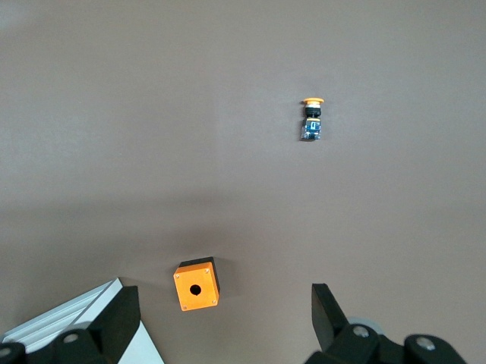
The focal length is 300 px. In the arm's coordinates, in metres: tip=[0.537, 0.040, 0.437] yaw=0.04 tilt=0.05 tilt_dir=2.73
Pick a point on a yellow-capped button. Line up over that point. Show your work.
Yellow-capped button: pixel (310, 119)
Spot straight below the gripper: (246, 191)
Offset right in the picture ≈ 0.123 m
Offset up in the picture ≈ 0.139 m
Picture right, in the arm's axes = (cos(yaw), sin(yaw)) = (cos(0.04), sin(0.04)) = (0.999, 0.040)
Picture up, in the arm's axes = (-sin(yaw), cos(yaw)) = (-0.040, 0.999)
Move = offset right · picture right + offset up · picture up = 0.123 · (0.999, 0.040) + 0.139 · (-0.040, 0.999) = (0.117, 0.144) m
Goal = tip + move = (0.537, 0.040) + (0.117, 0.144) = (0.654, 0.184) m
Distance to move = √(0.117² + 0.144²) = 0.186 m
Lined up before the move (within 0.02 m)? 0.186 ≥ 0.02, so no
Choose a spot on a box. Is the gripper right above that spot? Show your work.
Box: pixel (197, 287)
Spot straight below the gripper: (246, 191)
Offset right in the picture ≈ -0.097 m
Offset up in the picture ≈ -0.181 m
Picture right, in the arm's axes = (cos(yaw), sin(yaw)) = (cos(0.04), sin(0.04)) = (0.999, 0.040)
Picture up, in the arm's axes = (-sin(yaw), cos(yaw)) = (-0.040, 0.999)
Move = offset right · picture right + offset up · picture up = -0.097 · (0.999, 0.040) + (-0.181) · (-0.040, 0.999) = (-0.090, -0.185) m
Goal = tip + move = (0.537, 0.040) + (-0.090, -0.185) = (0.447, -0.145) m
Distance to move = √((-0.090)² + (-0.185)²) = 0.206 m
Lined up (within 0.02 m)? 0.206 ≥ 0.02, so no
